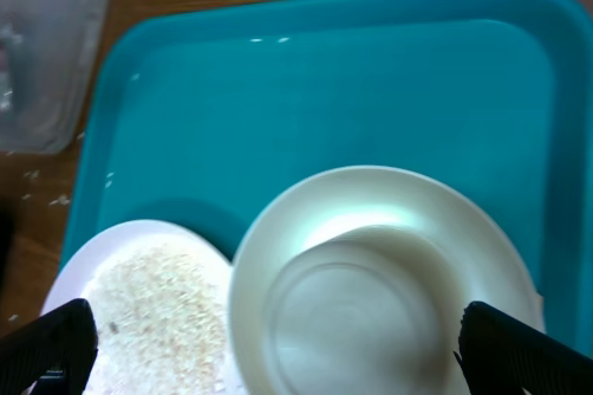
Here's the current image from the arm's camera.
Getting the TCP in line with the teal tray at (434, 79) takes 0.080 metres right and 0.037 metres up.
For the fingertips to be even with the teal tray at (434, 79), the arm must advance 0.128 metres.
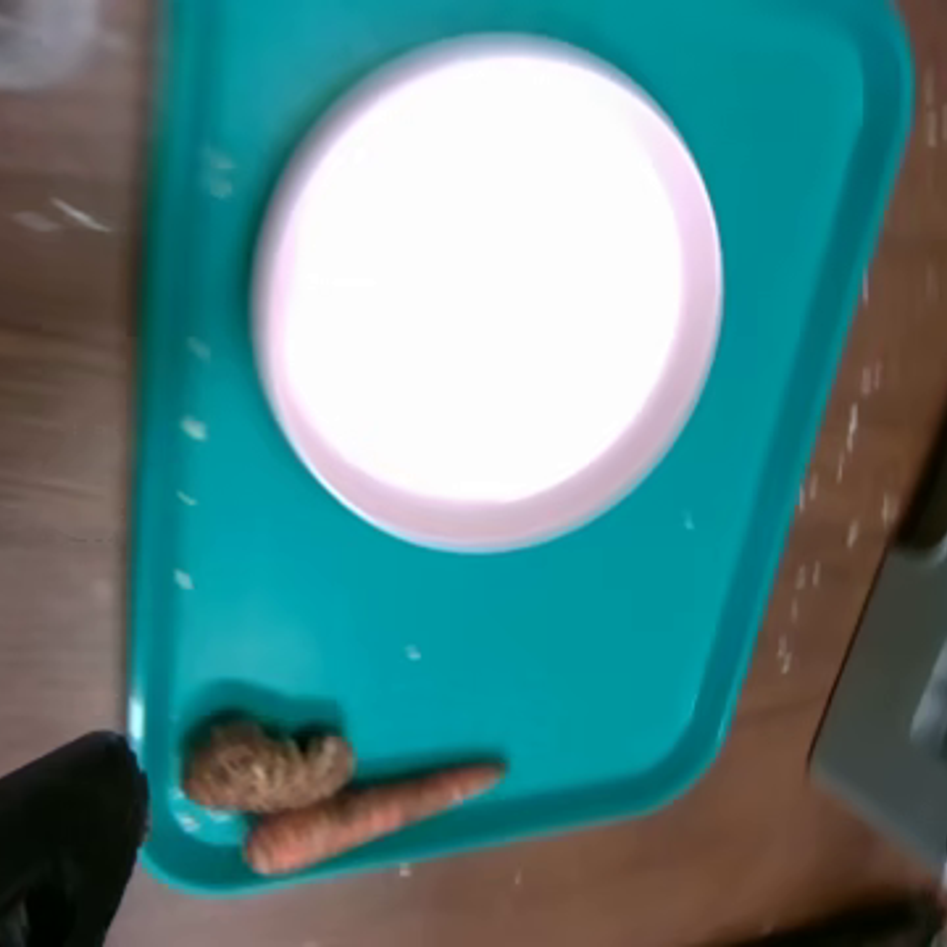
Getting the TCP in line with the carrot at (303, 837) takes 0.104 metres left and 0.223 metres down.
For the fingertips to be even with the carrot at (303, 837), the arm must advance 0.184 metres.
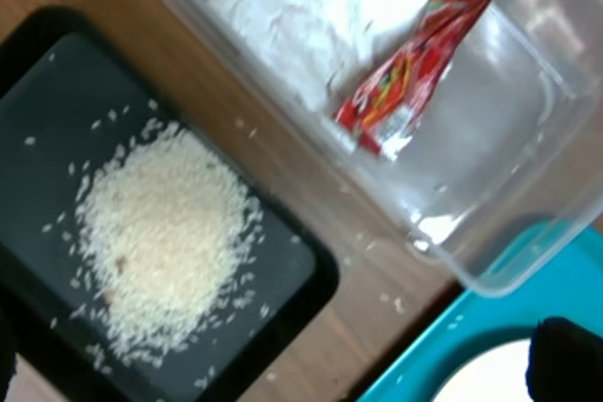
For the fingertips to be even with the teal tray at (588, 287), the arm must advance 0.249 metres.
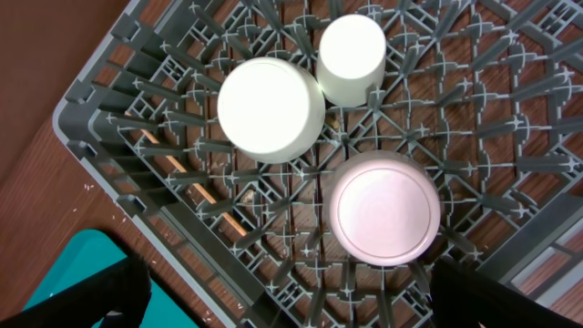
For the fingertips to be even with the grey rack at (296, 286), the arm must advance 0.201 metres.
